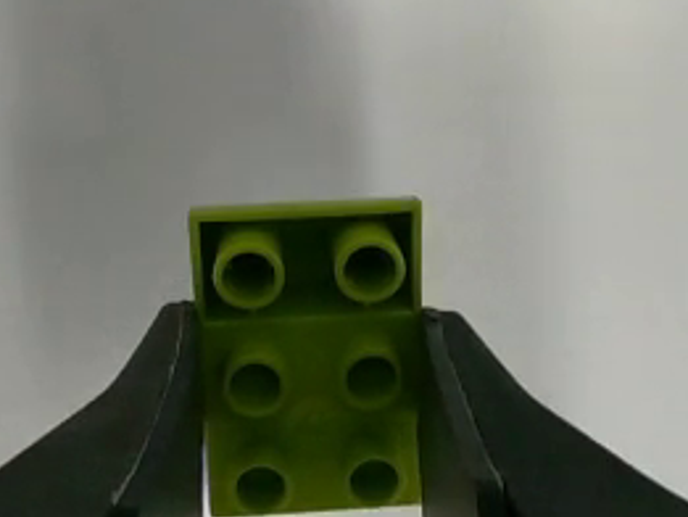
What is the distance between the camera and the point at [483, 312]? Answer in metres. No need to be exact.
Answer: 0.25
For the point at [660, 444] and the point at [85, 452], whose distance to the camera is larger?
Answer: point at [660, 444]
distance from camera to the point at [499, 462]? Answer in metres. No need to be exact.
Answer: 0.09
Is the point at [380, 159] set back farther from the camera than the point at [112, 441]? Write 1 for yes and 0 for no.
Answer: 1
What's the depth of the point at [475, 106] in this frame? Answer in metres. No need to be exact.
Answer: 0.24
